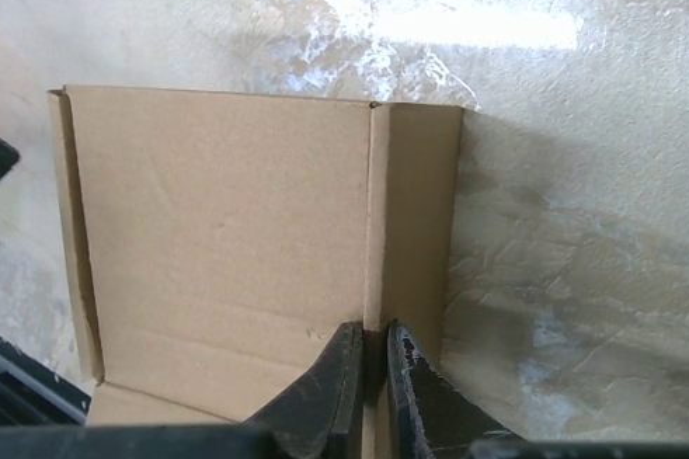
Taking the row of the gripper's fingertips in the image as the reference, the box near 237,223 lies above it.
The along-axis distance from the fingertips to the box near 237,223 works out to 2.5 cm.
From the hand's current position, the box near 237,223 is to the left.
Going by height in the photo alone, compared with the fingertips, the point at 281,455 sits lower.
